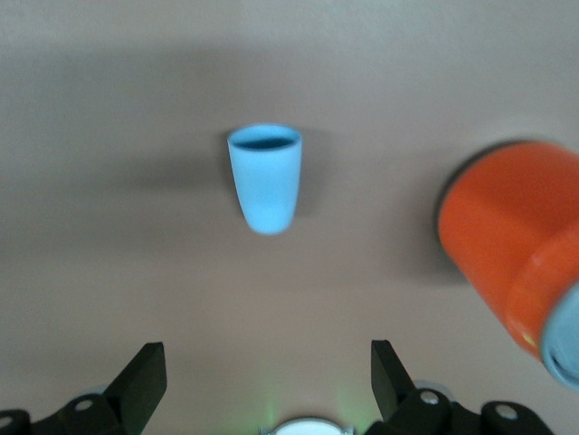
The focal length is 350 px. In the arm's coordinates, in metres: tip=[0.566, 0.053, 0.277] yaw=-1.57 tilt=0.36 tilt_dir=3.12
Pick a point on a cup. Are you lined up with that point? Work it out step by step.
Cup: pixel (276, 195)
Where the gripper would land: (280, 180)
Error right in the image ~ -0.004 m
Error up in the image ~ -0.017 m
Image right, in the arm's axes = (cos(yaw), sin(yaw)) = (cos(-1.57), sin(-1.57)) = (0.001, -1.000)
Image up, in the arm's axes = (-sin(yaw), cos(yaw)) = (1.000, 0.001)
Move = error right * image right + error up * image up = -0.004 * (0.001, -1.000) + (-0.017) * (1.000, 0.001) = (-0.017, 0.004) m
Goal = tip + move = (0.566, 0.053) + (-0.017, 0.004) = (0.549, 0.057) m
Length of the move = sqrt((-0.017)**2 + 0.004**2) = 0.017 m
Lined up (within 0.02 m)? 0.017 < 0.02, so yes
